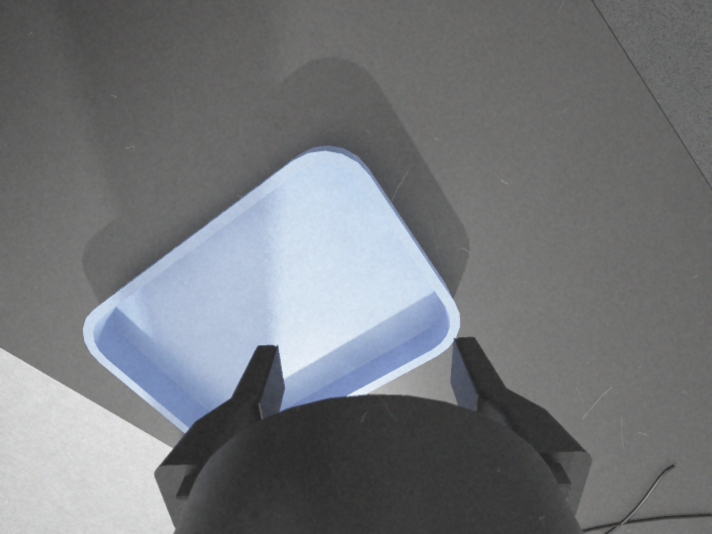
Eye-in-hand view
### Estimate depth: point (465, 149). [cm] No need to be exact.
Point (465, 149) appears at a camera distance of 27 centimetres.

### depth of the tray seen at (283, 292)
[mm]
The tray seen at (283, 292) is at a depth of 311 millimetres.

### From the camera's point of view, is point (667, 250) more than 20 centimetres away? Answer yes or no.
yes

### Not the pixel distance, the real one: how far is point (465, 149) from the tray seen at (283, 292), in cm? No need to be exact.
From point (465, 149) to the tray seen at (283, 292) it is 18 centimetres.

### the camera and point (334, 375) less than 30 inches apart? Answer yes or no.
yes

